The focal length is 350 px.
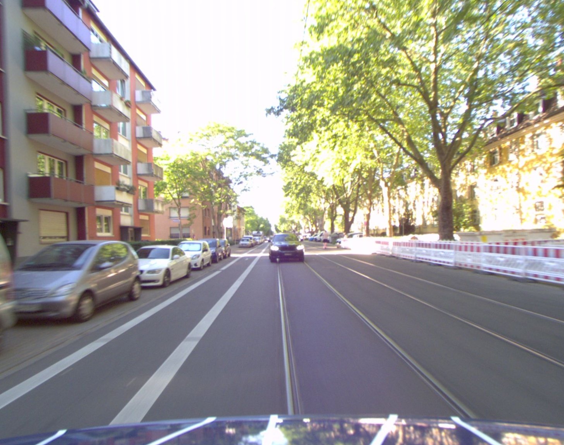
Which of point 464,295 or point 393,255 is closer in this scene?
point 464,295

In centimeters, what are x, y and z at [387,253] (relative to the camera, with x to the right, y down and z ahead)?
(696, 211, 2345)

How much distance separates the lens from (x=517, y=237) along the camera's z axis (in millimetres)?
16106

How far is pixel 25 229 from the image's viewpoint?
1500cm

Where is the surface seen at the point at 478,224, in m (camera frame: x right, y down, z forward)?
(22.11, 0.29, 40.38)

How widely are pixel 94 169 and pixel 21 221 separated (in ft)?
20.8

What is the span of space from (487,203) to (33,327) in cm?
4096

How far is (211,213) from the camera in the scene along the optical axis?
187ft

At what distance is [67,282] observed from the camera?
6.60 m

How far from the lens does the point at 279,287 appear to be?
36.7 feet

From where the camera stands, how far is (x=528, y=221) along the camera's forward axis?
3176 cm

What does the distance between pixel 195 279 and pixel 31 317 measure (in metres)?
8.72

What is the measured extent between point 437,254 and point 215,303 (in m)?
14.6

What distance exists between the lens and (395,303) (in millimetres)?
8216

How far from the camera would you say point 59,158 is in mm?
17727

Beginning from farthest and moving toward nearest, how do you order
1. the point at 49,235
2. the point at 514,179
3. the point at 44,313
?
the point at 514,179
the point at 49,235
the point at 44,313

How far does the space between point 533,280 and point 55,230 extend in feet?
65.1

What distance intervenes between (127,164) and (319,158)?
660 inches

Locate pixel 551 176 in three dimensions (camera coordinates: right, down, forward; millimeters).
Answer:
(21634, -3593, 29083)

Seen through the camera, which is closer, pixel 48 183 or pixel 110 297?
pixel 110 297

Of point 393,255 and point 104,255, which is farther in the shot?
point 393,255

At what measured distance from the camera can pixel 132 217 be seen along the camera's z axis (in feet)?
84.4

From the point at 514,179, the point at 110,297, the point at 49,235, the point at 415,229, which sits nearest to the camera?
the point at 110,297
